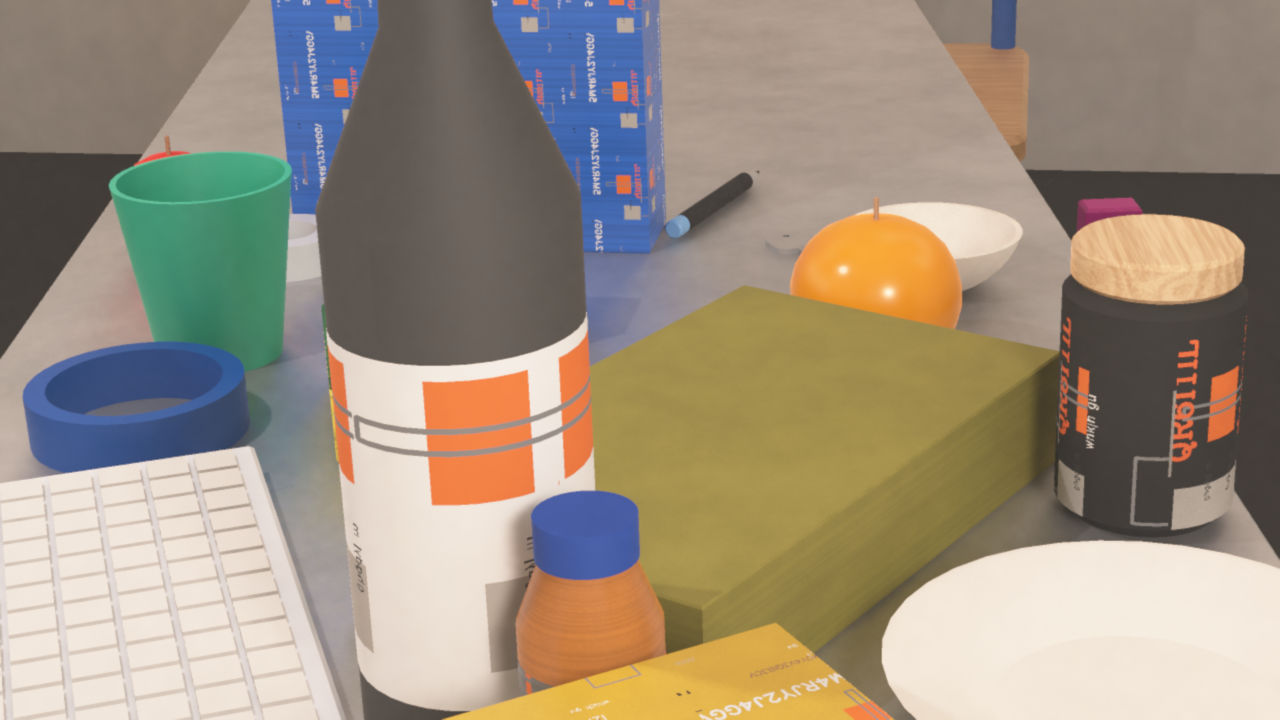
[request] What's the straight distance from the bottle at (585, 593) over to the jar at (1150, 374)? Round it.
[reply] 0.28 metres
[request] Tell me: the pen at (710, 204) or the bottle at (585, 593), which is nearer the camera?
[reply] the bottle
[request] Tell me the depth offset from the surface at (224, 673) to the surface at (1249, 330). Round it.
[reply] 2.16 metres
